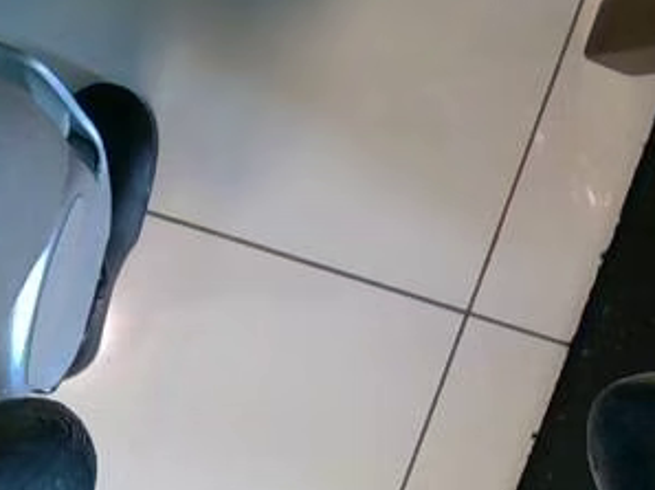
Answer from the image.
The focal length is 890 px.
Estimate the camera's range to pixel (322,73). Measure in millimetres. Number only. 588
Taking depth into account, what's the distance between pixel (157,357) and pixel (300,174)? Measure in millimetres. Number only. 158
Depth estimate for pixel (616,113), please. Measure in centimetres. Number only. 64.8
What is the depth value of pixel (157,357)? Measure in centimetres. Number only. 60.0
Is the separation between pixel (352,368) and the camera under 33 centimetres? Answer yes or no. no
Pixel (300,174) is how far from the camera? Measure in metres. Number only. 0.588
